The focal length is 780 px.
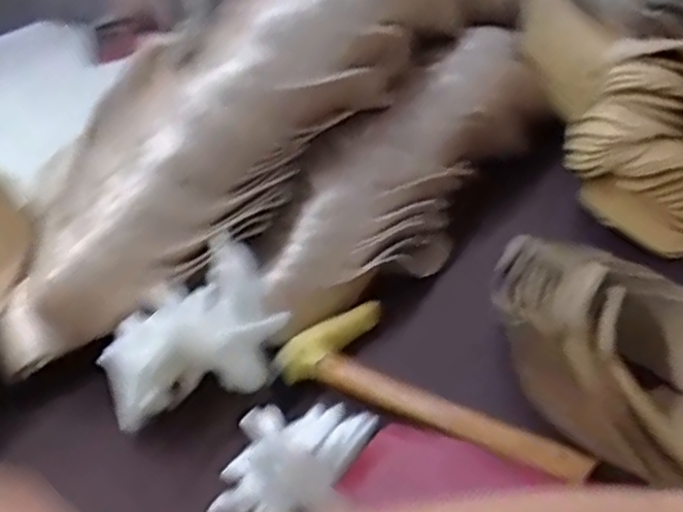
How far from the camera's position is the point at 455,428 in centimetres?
52.9

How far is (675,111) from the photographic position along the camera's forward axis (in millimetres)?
666

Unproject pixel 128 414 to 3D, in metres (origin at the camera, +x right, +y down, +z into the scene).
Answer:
(-0.151, 0.112, 0.551)

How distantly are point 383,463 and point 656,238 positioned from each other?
1.089ft

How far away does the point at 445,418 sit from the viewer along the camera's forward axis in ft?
1.761

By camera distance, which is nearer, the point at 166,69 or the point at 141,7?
the point at 166,69

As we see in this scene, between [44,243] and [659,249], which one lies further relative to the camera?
[659,249]

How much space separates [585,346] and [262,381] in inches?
8.61

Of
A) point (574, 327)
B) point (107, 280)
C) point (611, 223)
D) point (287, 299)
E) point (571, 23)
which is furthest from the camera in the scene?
point (571, 23)

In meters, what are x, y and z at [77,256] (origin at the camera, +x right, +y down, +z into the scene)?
(-0.190, 0.000, 0.562)

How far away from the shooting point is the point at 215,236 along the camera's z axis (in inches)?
22.10

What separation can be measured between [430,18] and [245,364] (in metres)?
0.447

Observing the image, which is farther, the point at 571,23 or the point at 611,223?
the point at 571,23

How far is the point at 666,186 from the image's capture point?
0.660 metres

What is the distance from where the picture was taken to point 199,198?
1.892 feet

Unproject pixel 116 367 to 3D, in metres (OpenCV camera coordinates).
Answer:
(-0.156, 0.077, 0.541)

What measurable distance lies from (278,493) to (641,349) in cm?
27.5

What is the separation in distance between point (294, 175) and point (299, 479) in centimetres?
30.6

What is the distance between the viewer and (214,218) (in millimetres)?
591

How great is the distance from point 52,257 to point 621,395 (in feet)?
1.323

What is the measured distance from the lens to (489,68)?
0.837 meters

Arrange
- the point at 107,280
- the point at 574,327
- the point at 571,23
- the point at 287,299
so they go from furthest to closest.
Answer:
the point at 571,23 → the point at 287,299 → the point at 107,280 → the point at 574,327

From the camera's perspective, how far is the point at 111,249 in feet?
1.835
